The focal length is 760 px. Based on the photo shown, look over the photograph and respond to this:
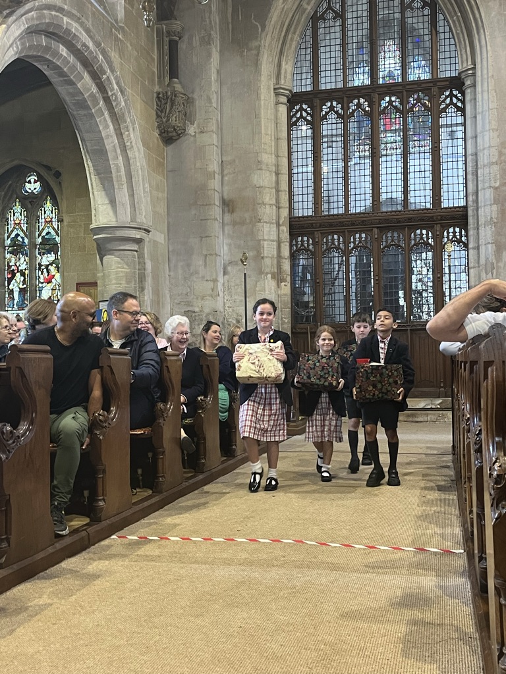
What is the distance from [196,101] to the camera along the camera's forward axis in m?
12.9

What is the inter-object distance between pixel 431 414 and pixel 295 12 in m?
7.40

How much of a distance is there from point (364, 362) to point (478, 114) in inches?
316

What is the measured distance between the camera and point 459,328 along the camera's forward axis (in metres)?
3.24

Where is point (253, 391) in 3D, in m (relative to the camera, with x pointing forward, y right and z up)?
(5.74, 0.01, -0.42)

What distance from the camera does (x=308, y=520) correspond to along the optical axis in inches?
179

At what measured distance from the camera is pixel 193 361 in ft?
19.9

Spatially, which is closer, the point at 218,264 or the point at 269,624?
the point at 269,624

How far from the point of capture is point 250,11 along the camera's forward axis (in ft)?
43.5

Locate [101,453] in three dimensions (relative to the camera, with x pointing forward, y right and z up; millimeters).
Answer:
(4230, -845, -654)

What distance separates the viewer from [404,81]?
13.3 metres

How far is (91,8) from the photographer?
33.4 feet

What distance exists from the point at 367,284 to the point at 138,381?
8.90 m

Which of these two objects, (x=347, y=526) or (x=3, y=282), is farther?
(x=3, y=282)

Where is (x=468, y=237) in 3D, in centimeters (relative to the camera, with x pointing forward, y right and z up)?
(1291, 367, 169)

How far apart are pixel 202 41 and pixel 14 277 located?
5495 millimetres

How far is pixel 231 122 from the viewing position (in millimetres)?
13273

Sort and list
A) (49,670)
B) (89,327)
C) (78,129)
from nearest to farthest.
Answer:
(49,670)
(89,327)
(78,129)

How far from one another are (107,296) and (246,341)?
6334 mm

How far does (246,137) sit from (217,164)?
730 mm

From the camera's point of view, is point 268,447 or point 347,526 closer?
point 347,526

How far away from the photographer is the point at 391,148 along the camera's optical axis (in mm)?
13422

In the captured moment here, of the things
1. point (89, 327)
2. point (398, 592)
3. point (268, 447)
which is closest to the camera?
point (398, 592)
